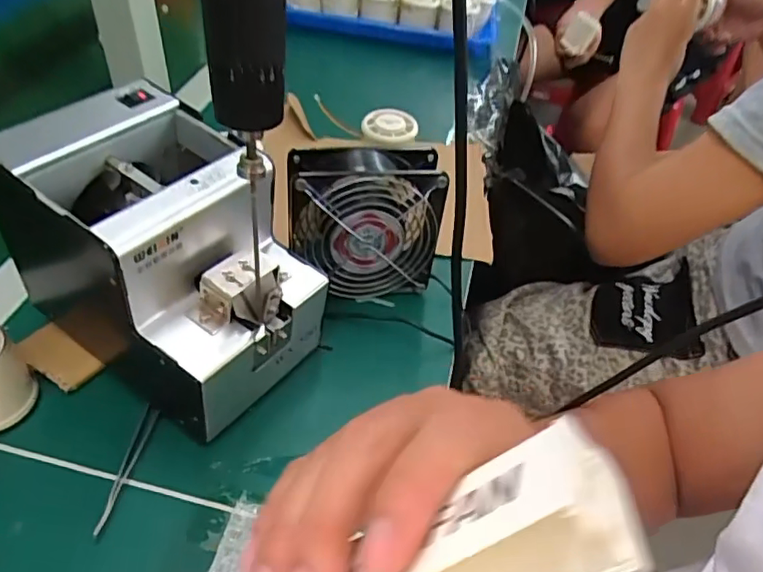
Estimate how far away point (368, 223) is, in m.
0.450
